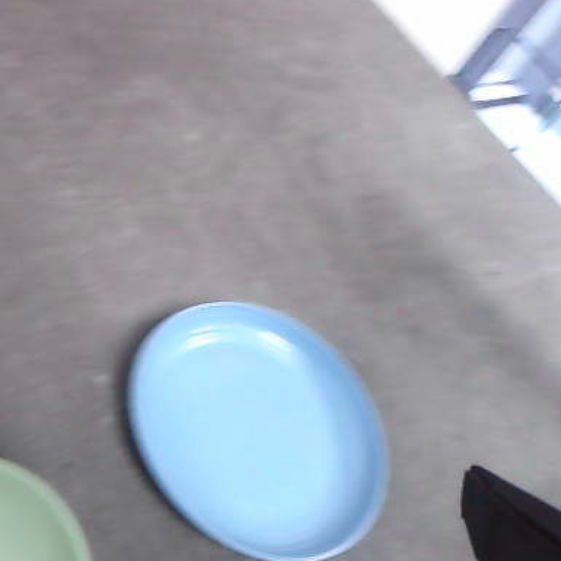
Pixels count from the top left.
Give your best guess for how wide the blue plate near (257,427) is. 20 cm
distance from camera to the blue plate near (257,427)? 49 cm
